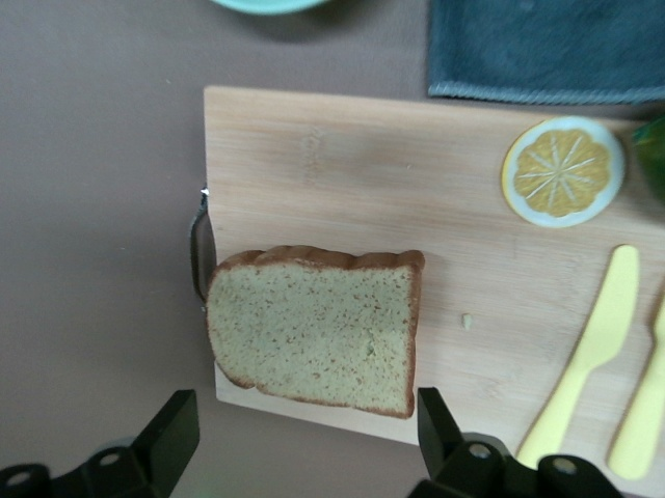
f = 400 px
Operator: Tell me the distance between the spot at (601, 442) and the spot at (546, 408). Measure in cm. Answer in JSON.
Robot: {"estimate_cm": 4.4}
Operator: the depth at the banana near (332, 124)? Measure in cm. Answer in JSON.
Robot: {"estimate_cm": null}
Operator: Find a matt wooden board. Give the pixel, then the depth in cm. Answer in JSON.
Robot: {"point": [343, 166], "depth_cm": 23.6}
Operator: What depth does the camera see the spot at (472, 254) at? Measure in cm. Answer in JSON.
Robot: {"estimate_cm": 23.9}
